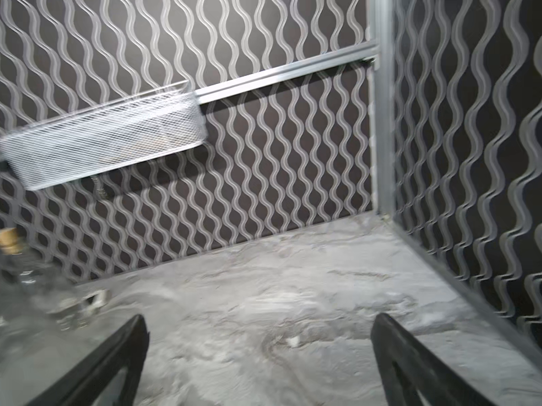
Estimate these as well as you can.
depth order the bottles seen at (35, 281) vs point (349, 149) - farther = Point (349, 149)
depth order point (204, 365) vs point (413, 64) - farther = Point (413, 64)
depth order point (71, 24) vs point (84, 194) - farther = Point (84, 194)
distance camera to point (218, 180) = 64.6 centimeters
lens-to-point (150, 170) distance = 61.6 centimeters
